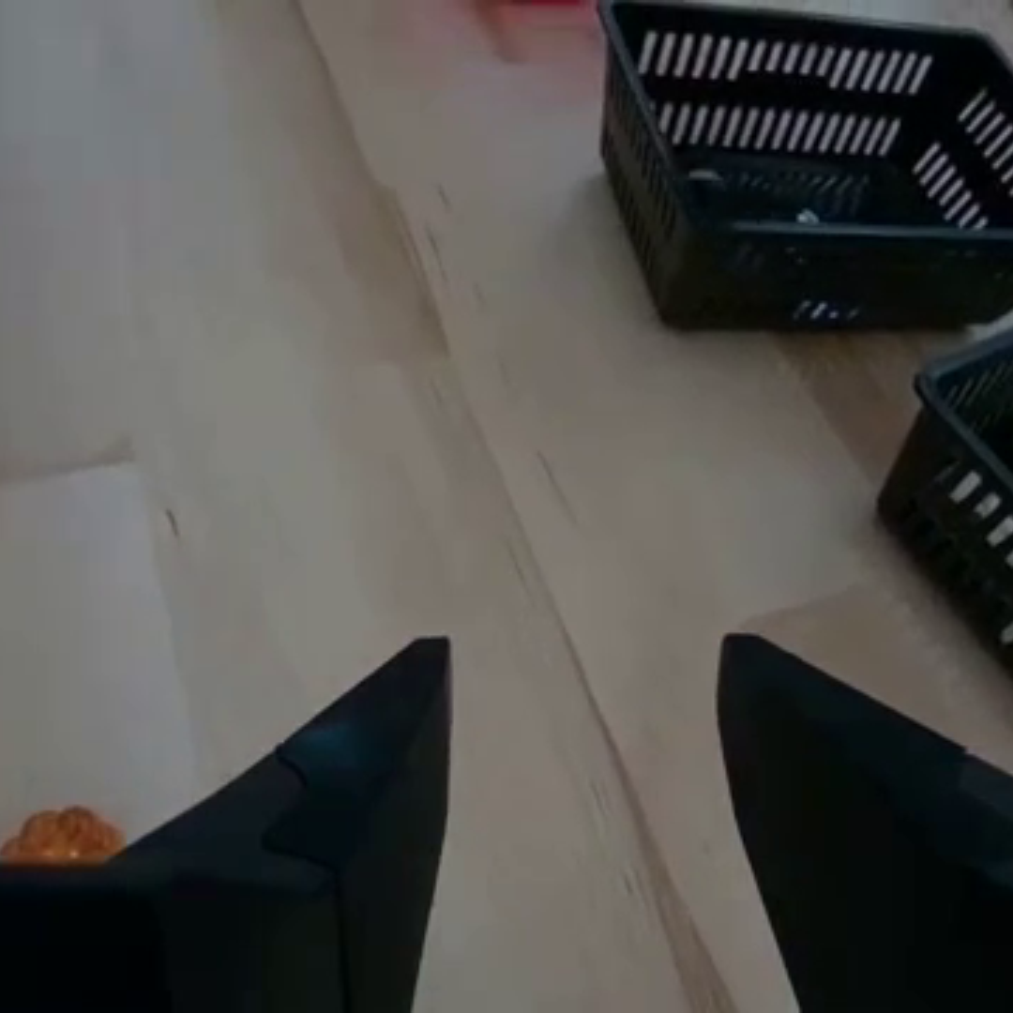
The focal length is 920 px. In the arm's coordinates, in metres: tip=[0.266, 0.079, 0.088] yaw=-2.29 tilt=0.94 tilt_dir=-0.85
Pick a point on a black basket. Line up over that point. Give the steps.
Black basket: pixel (859, 187)
Spot straight below the gripper: (459, 857)
Gap right in the image ≈ 0.147 m
Gap up in the image ≈ 0.251 m
Image right, in the arm's axes = (cos(yaw), sin(yaw)) = (cos(-2.29), sin(-2.29)) = (-0.659, -0.752)
Image up, in the arm's axes = (-sin(yaw), cos(yaw)) = (0.752, -0.659)
Move = gap right * image right + gap up * image up = 0.147 * (-0.659, -0.752) + 0.251 * (0.752, -0.659) = (0.092, -0.276) m
Goal = tip + move = (0.266, 0.079) + (0.092, -0.276) = (0.358, -0.197) m
Length of the move = sqrt(0.092^2 + (-0.276)^2) = 0.291 m
Lined up to begin with (within 0.02 m)? 0.291 >= 0.02, so no
